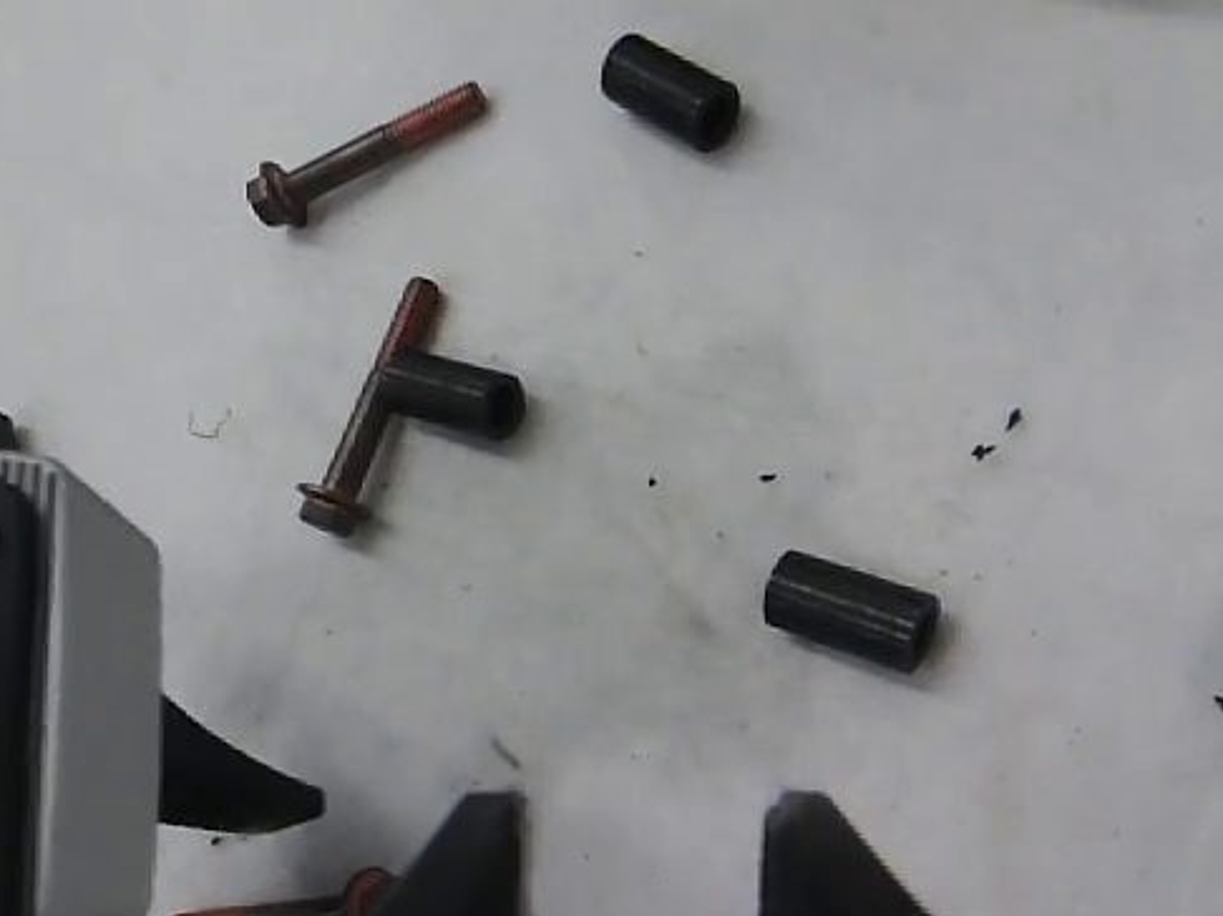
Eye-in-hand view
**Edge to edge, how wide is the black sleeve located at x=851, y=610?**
1.7 cm

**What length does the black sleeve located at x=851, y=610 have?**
3.8 cm

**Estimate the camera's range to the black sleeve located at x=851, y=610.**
26.0 cm

